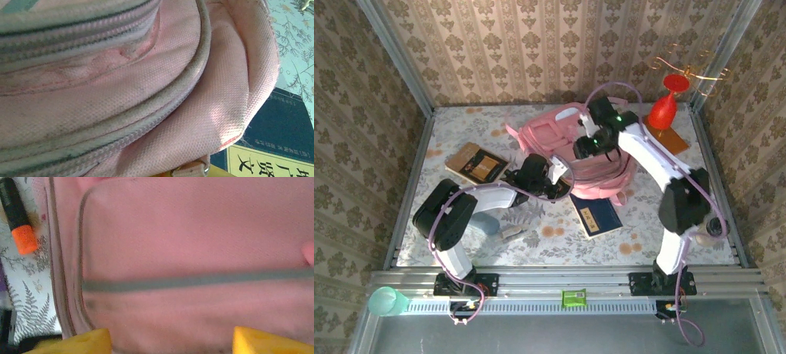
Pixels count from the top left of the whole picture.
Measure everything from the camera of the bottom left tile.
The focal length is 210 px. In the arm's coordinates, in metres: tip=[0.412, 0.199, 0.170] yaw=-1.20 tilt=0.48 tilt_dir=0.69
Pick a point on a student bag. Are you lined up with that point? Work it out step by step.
Student bag: pixel (199, 239)
Where the gripper would land: (186, 304)
Error right in the image ≈ 0.012 m
Error up in the image ≈ 0.055 m
Image right, in the arm's axes = (cos(yaw), sin(yaw)) = (cos(-1.20), sin(-1.20)) = (0.362, -0.932)
Image up, in the arm's axes = (-sin(yaw), cos(yaw)) = (0.932, 0.362)
Move = error right × image right + error up × image up = 0.012 × (0.362, -0.932) + 0.055 × (0.932, 0.362) = (0.056, 0.009) m
New position = tip + move = (0.412, 0.199) + (0.056, 0.009) = (0.468, 0.208) m
Length of the move = √(0.056² + 0.009²) = 0.057 m
Lined up (within 0.02 m)? 0.057 ≥ 0.02, so no
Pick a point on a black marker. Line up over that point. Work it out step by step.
Black marker: pixel (16, 212)
Where the gripper would land: (186, 304)
Error right in the image ≈ -0.229 m
Error up in the image ≈ 0.105 m
Image right, in the arm's axes = (cos(yaw), sin(yaw)) = (cos(-1.20), sin(-1.20)) = (0.362, -0.932)
Image up, in the arm's axes = (-sin(yaw), cos(yaw)) = (0.932, 0.362)
Move = error right × image right + error up × image up = -0.229 × (0.362, -0.932) + 0.105 × (0.932, 0.362) = (0.015, 0.251) m
New position = tip + move = (0.412, 0.199) + (0.015, 0.251) = (0.427, 0.450) m
Length of the move = √(0.015² + 0.251²) = 0.251 m
Lined up before moving (within 0.02 m)? 0.251 ≥ 0.02, so no
